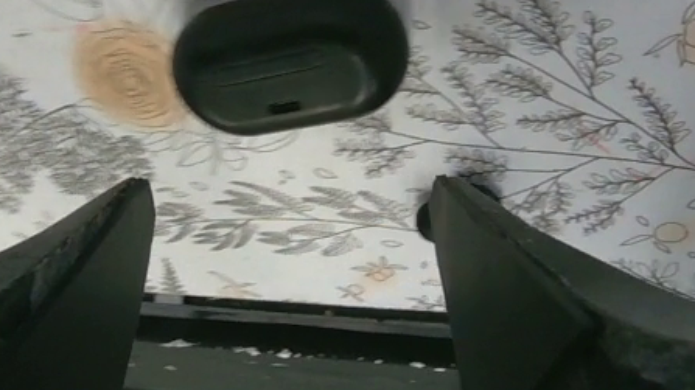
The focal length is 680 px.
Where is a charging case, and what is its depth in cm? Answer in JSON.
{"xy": [289, 56], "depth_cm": 16.9}
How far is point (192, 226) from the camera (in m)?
0.25
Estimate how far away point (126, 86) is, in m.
0.22
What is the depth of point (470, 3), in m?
0.17
